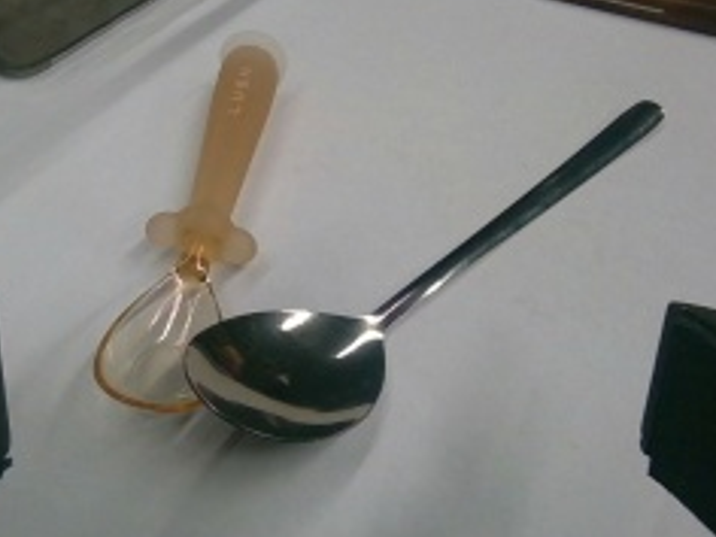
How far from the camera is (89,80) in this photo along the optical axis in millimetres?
205

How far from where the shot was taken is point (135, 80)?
0.683 feet

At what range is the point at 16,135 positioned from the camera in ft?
0.604

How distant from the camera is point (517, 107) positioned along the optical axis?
0.746 ft

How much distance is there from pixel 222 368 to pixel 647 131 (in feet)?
0.559

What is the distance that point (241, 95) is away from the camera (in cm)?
18.8

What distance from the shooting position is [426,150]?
0.678 feet

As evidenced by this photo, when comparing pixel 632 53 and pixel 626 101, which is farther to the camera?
pixel 632 53

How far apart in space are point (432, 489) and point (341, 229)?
0.240 ft

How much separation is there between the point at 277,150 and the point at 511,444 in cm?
10.5

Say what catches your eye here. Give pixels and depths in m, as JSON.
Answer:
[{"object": "orange plastic spoon", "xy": [219, 162], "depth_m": 0.173}, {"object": "metal spoon", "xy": [289, 371], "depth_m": 0.126}]

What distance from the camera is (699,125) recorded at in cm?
23.4

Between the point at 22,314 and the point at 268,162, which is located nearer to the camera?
the point at 22,314

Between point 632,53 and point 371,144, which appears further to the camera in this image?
point 632,53

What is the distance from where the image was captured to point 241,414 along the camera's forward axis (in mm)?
121

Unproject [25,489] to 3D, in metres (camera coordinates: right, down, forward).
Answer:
(-0.066, 0.044, 0.123)

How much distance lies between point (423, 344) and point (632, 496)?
0.053m

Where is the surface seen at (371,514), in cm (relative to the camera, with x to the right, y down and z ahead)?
(0.2, 4.9, 13.3)
